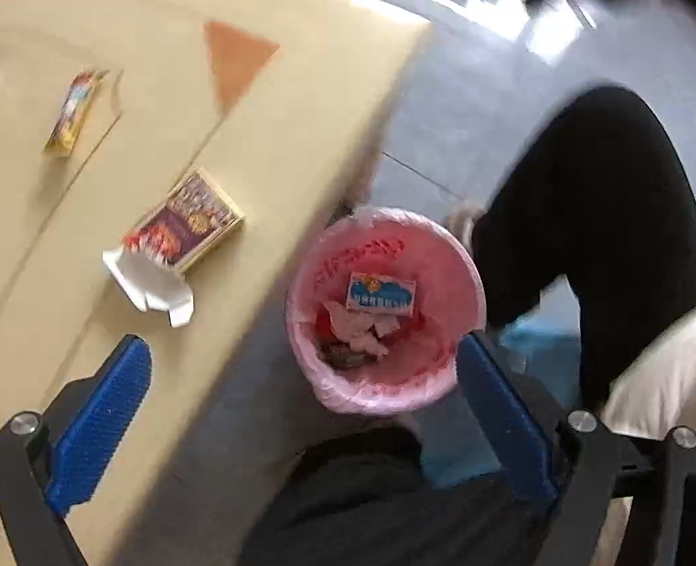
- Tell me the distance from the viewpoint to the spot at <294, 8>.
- 369 millimetres
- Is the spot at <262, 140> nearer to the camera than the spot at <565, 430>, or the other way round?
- the spot at <565, 430>
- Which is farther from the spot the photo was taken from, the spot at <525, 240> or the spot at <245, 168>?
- the spot at <525, 240>
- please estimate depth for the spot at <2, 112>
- 324 millimetres
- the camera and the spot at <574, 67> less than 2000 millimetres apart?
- yes
